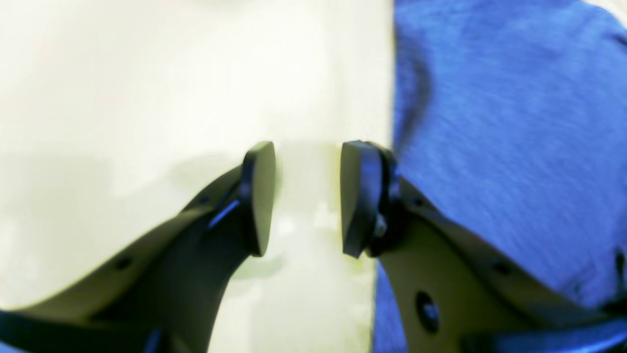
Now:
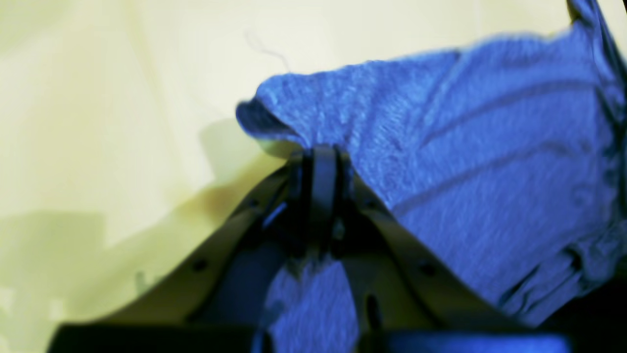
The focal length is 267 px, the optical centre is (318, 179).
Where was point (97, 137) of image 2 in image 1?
[295, 89]
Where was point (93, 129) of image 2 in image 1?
[293, 82]
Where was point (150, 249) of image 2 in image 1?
[317, 186]
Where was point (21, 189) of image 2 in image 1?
[241, 124]
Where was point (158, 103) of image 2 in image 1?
[340, 65]
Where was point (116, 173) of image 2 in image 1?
[304, 121]
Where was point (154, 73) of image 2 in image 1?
[341, 38]
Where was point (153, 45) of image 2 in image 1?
[344, 13]
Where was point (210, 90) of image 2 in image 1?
[378, 58]
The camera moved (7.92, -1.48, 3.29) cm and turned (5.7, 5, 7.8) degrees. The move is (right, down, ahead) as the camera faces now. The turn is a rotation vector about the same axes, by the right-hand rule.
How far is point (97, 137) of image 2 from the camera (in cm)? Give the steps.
In image 1: (295, 89)
Lens distortion: small
With the camera's turn undone = (295, 89) rotated by (-5.7, -5, -7.8) degrees = (262, 122)
Shift in x = 262 − 97 = 165 px
Pixels from centre = 262 − 318 = -56 px
Depth = (focal length × move right − pixels from centre × move ahead) ÷ shift = (267 × 7.92 − (-56) × 3.29) ÷ 165 = (2114.64 − (-184.24)) ÷ 165 = 2298.88 ÷ 165 = 13.9 cm
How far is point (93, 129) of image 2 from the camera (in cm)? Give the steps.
In image 1: (293, 82)
Lens distortion: small
With the camera's turn undone = (293, 82) rotated by (-5.7, -5, -7.8) degrees = (259, 116)
Shift in x = 259 − 93 = 166 px
Pixels from centre = 259 − 318 = -59 px
Depth = (focal length × move right − pixels from centre × move ahead) ÷ shift = (267 × 7.92 − (-59) × 3.29) ÷ 166 = (2114.64 − (-194.11)) ÷ 166 = 2308.75 ÷ 166 = 13.9 cm
